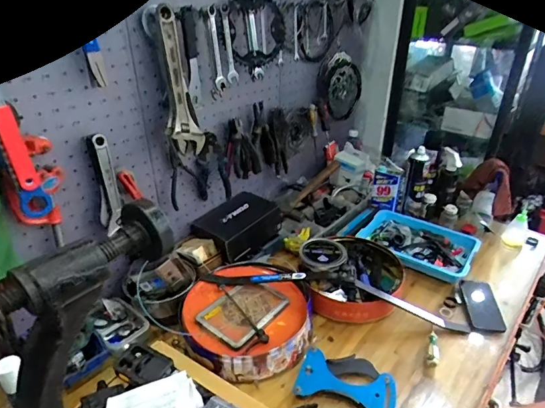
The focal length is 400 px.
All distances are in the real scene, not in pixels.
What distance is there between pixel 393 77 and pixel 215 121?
698 millimetres

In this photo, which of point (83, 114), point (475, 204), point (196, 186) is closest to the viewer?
point (83, 114)

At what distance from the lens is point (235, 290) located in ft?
3.053

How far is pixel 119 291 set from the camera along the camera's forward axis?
93.0cm

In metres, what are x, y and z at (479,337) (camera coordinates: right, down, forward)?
(0.491, 0.316, 0.907)

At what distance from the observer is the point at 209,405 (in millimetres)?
701

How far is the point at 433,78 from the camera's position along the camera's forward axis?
1.231m

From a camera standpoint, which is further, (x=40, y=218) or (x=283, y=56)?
(x=283, y=56)

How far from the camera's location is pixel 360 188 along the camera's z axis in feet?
4.583

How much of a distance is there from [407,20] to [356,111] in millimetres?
358

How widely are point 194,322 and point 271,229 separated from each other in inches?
16.32

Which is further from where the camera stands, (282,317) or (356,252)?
(356,252)

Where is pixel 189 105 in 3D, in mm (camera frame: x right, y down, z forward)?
(-177, -210, 874)

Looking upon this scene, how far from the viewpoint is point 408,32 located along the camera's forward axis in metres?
1.245

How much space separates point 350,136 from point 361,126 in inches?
5.73

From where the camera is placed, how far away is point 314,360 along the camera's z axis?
0.803m

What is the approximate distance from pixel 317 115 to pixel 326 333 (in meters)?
0.680

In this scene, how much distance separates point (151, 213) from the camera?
13.81 inches

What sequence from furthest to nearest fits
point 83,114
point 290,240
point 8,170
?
point 290,240 > point 83,114 > point 8,170

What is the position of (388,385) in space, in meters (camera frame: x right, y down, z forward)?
(0.237, 0.373, 0.789)

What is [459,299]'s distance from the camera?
99.8cm

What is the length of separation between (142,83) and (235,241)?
0.422 metres

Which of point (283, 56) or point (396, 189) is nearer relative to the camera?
point (283, 56)
